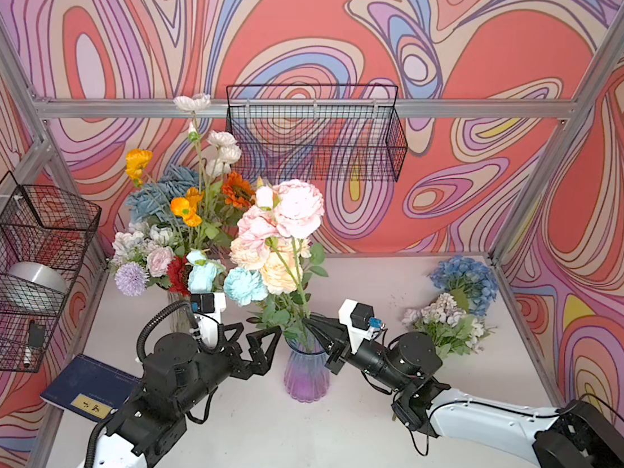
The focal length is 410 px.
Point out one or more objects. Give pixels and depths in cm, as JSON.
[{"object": "orange poppy stem", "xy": [185, 207], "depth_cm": 72.3}]
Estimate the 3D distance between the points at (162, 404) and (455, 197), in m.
0.963
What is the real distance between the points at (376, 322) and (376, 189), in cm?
60.9
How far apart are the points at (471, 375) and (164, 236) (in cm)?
77.5
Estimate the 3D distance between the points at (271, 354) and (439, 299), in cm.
54.0
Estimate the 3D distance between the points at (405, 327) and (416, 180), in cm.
39.6
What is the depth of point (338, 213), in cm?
118.6
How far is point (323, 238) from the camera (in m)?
1.250
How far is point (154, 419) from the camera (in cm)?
55.2
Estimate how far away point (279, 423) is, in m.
0.925
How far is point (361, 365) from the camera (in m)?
0.698
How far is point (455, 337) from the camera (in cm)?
97.4
